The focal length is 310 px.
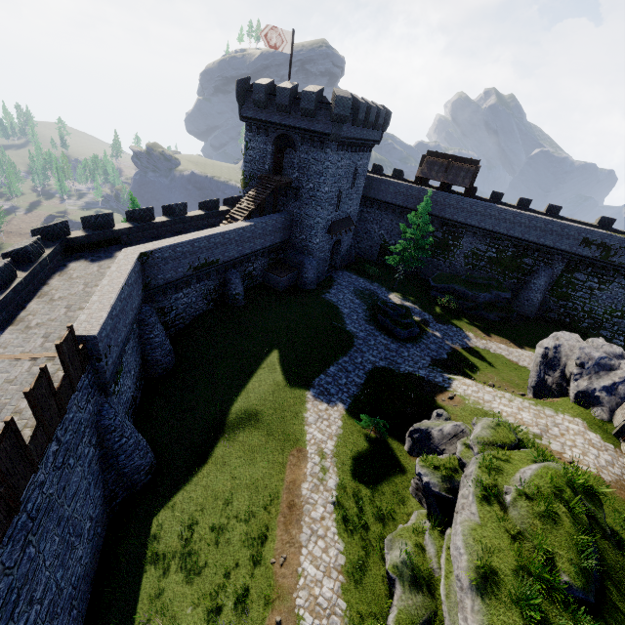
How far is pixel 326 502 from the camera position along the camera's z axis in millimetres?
14469

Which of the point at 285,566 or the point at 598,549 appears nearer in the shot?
the point at 598,549

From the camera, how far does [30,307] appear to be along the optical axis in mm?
14305

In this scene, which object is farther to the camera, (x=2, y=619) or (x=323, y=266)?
(x=323, y=266)

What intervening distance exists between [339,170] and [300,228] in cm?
652

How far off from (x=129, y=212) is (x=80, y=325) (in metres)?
13.3

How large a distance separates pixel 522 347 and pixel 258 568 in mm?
28790

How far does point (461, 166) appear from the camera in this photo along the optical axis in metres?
35.7

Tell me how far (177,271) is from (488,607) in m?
22.1

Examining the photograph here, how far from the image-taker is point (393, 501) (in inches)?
575

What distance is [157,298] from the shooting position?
21547 millimetres

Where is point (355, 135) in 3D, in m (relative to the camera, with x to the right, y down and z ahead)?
(3.98, -16.24, 28.62)

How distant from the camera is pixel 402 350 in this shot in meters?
25.1

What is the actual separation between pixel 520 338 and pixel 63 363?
3543 cm

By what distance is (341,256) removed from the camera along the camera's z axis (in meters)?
38.8

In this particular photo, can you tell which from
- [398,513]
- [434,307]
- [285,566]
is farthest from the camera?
[434,307]

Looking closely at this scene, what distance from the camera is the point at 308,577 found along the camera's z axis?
12.0 m

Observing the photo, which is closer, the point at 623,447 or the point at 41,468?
the point at 41,468

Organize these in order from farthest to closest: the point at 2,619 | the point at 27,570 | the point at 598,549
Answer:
the point at 598,549, the point at 27,570, the point at 2,619

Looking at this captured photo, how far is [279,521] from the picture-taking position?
46.5ft

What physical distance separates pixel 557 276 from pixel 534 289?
8.38 feet

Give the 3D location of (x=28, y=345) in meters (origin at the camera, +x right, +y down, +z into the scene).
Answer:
(-11.21, 1.29, 12.35)

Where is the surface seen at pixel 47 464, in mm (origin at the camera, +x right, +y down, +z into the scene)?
(-8001, 4582, 9430)
